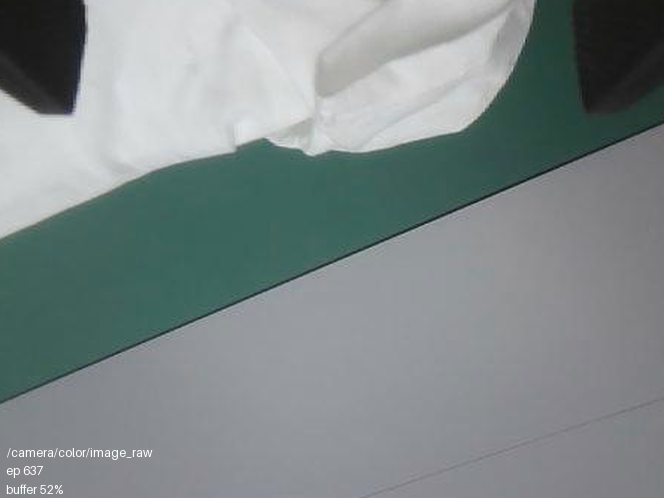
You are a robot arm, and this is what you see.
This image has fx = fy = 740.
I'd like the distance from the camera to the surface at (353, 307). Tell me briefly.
I'd say 44.2 cm.

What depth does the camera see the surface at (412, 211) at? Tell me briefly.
Estimated at 41.1 cm.

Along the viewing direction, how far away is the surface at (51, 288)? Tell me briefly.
42.9 cm from the camera.

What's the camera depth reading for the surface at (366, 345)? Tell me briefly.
45.7 cm.

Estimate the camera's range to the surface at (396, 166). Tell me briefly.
Around 39.3 cm.

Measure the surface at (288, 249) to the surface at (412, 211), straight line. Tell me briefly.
They're about 7.4 cm apart.

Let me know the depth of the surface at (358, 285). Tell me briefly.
Looks like 43.4 cm.

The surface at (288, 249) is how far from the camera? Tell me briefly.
The depth is 42.4 cm.

